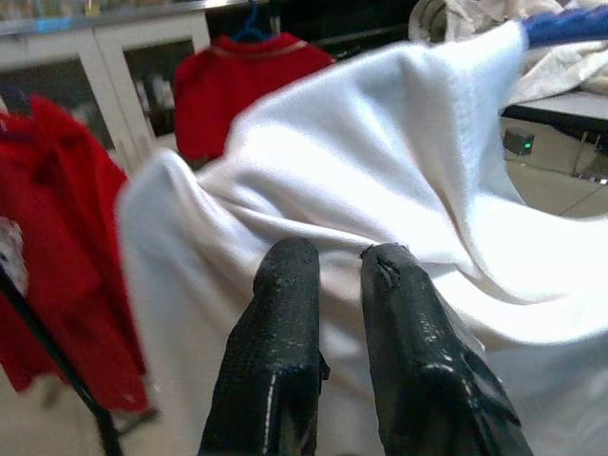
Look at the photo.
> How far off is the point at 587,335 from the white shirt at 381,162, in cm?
roughly 7.3 cm
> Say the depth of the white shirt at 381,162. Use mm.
Approximately 105 mm.
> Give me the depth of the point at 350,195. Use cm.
Maybe 10.5 cm.
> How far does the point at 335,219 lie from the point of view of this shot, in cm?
Estimated at 10.5 cm.
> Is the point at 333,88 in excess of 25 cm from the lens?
No.
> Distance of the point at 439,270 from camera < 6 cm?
No.
